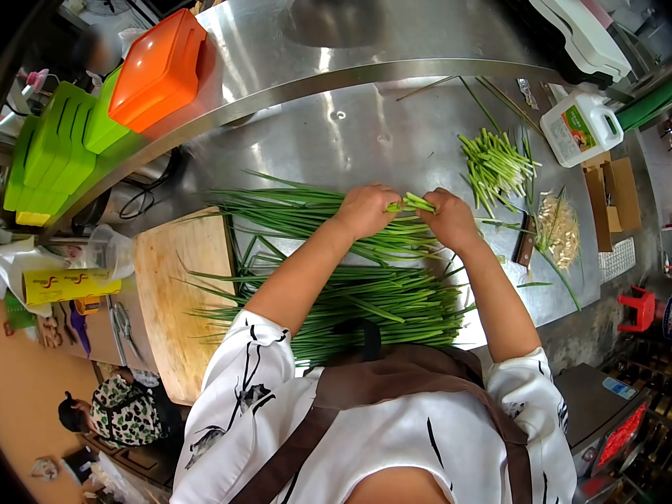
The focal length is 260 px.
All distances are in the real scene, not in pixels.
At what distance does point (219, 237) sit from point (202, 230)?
5.5 centimetres

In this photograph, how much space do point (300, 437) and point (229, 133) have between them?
64.3 centimetres

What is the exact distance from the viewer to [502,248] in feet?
1.57

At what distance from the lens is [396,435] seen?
0.18 meters

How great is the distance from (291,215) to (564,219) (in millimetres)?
666

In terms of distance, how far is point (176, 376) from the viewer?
1.783 ft

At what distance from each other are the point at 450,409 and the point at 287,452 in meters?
0.16

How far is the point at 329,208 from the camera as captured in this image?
0.53 metres

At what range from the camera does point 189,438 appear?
0.544ft

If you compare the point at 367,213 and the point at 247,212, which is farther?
the point at 247,212

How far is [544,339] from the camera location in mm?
1197

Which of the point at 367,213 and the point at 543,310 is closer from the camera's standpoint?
the point at 367,213

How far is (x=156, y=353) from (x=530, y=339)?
841mm

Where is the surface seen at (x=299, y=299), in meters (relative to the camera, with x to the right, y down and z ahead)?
(-0.048, 0.062, 0.335)

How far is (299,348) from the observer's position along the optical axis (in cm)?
49.0

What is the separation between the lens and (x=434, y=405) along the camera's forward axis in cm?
21.4

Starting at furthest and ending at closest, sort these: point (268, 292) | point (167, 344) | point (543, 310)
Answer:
point (167, 344) → point (543, 310) → point (268, 292)

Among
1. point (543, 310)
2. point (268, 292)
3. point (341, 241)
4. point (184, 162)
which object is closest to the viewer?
point (268, 292)

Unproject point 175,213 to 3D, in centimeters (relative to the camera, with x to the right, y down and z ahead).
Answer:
(-47.7, -11.4, 66.1)

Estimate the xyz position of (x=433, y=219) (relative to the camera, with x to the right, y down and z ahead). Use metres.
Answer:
(0.154, -0.052, 0.389)

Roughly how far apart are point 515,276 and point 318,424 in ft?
1.67

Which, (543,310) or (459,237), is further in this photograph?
(543,310)

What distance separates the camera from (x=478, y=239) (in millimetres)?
346
